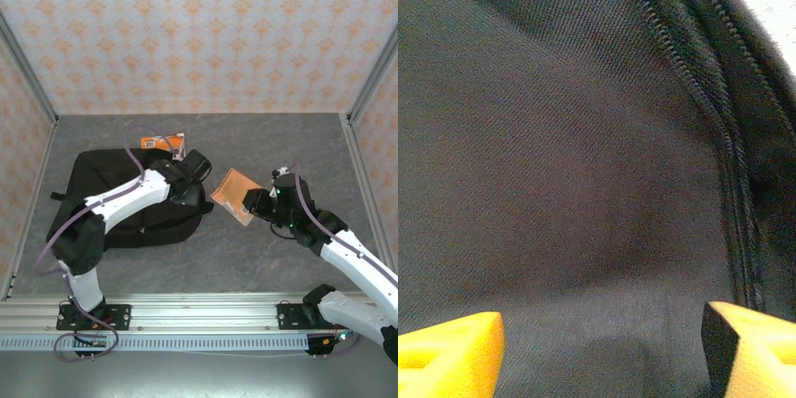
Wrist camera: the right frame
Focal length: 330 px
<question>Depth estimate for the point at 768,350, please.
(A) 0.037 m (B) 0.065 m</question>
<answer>(B) 0.065 m</answer>
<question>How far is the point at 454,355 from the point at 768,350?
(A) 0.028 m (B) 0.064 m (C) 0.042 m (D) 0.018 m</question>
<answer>(B) 0.064 m</answer>
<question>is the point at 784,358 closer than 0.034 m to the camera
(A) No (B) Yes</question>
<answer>(A) No</answer>
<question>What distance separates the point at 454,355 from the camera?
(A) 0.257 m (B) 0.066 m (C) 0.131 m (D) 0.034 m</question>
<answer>(B) 0.066 m</answer>
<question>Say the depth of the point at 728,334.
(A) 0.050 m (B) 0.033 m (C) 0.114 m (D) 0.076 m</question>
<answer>(D) 0.076 m</answer>
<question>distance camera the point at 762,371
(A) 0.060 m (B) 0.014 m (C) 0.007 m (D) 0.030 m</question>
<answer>(A) 0.060 m</answer>
